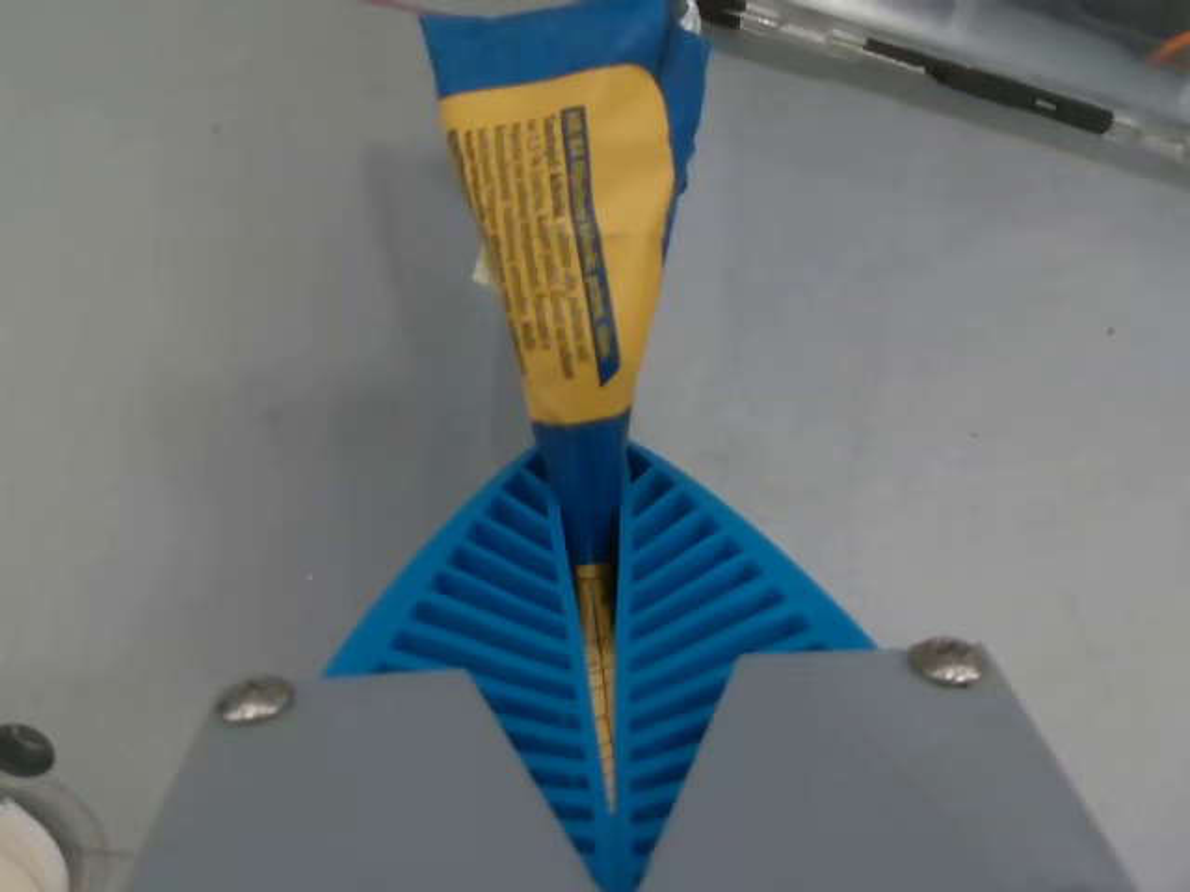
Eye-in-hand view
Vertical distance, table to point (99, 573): 0 cm
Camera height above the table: 25 cm
